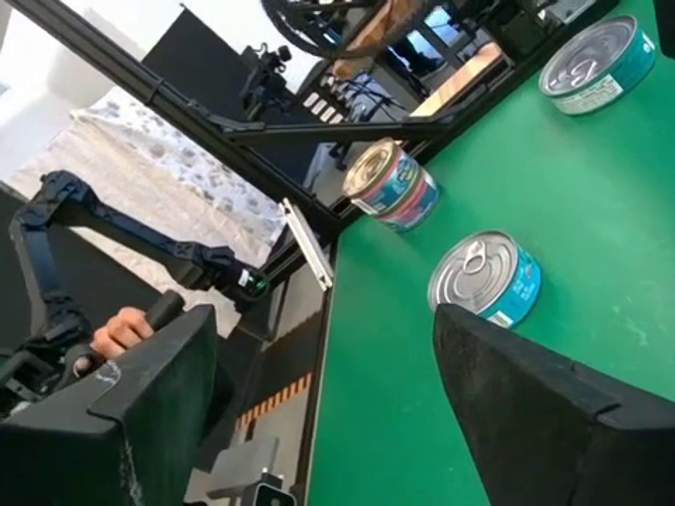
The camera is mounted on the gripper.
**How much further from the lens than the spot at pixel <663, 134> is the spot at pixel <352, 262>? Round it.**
11 inches

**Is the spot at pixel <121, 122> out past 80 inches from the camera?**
yep

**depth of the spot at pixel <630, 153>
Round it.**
15 inches

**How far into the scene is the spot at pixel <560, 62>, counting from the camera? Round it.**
18 inches

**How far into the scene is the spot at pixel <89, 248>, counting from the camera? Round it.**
97 inches

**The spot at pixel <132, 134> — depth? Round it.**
119 inches

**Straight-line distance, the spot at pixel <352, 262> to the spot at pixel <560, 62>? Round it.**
13 inches

